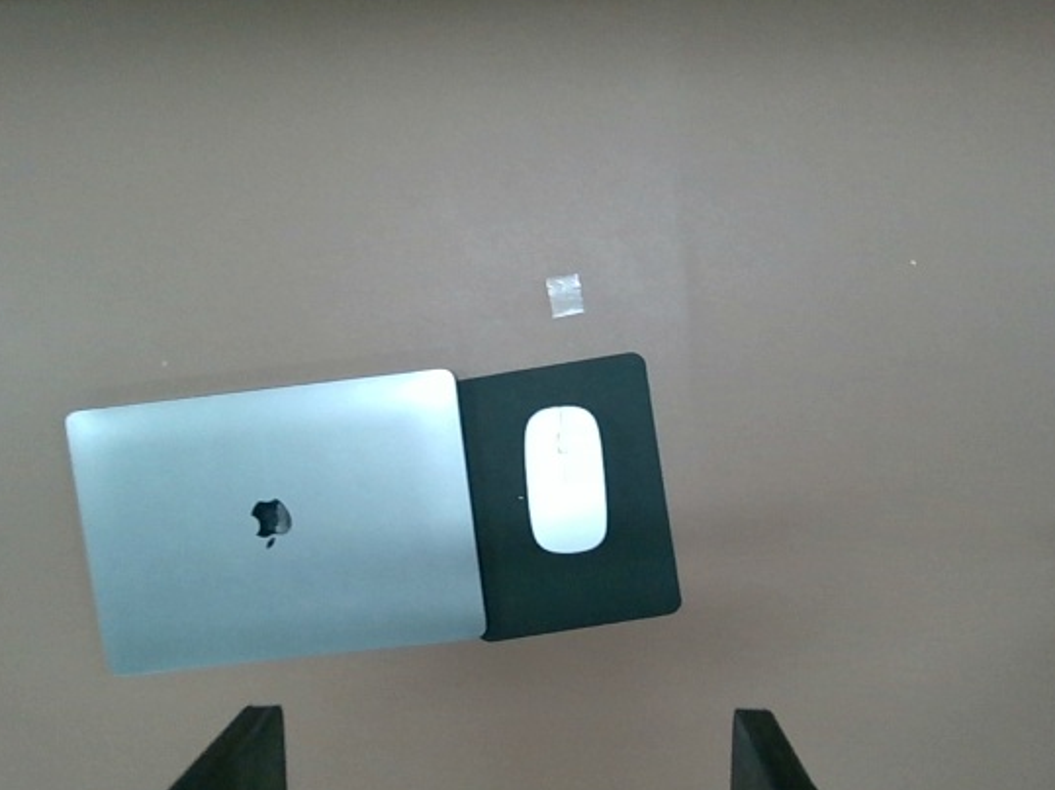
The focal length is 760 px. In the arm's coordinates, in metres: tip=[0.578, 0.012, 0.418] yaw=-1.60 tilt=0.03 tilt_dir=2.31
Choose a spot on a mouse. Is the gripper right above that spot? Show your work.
Mouse: pixel (566, 495)
Where the gripper would land: (557, 461)
Gap right in the picture ≈ 0.006 m
Gap up in the picture ≈ -0.027 m
Picture right, in the arm's axes = (cos(yaw), sin(yaw)) = (cos(-1.60), sin(-1.60)) = (-0.029, -1.000)
Picture up, in the arm's axes = (-sin(yaw), cos(yaw)) = (1.000, -0.029)
Move = gap right × picture right + gap up × picture up = 0.006 × (-0.029, -1.000) + (-0.027) × (1.000, -0.029) = (-0.027, -0.005) m
New position = tip + move = (0.578, 0.012) + (-0.027, -0.005) = (0.551, 0.007) m
Distance to move = √((-0.027)² + (-0.005)²) = 0.027 m
Lined up (within 0.02 m)? 0.027 ≥ 0.02, so no
